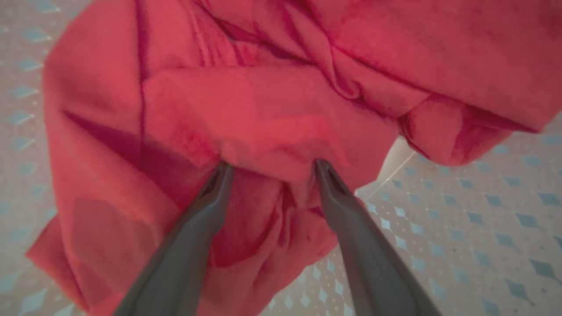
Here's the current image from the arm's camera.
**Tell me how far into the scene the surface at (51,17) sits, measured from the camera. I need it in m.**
0.152 m

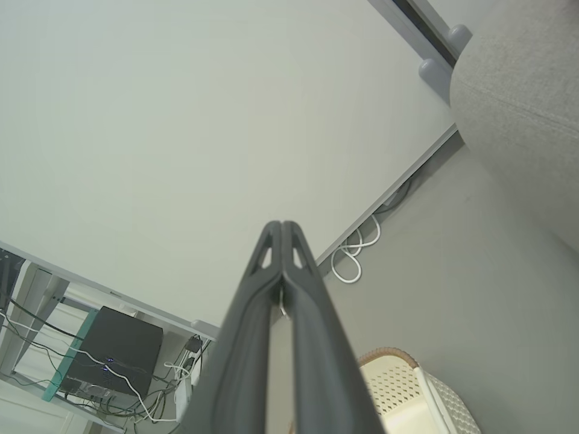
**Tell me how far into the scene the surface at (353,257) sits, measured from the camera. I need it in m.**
0.859 m

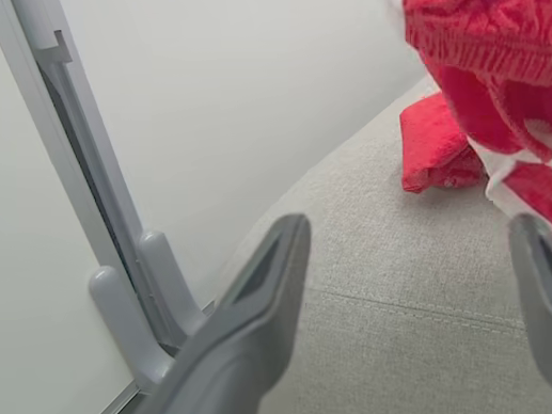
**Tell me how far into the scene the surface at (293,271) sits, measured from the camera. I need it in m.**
0.096 m

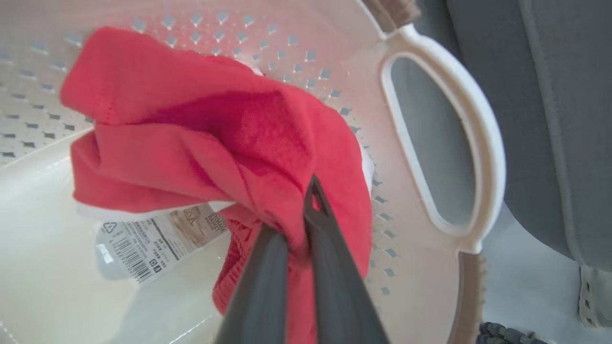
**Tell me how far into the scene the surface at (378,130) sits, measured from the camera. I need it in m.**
0.129 m

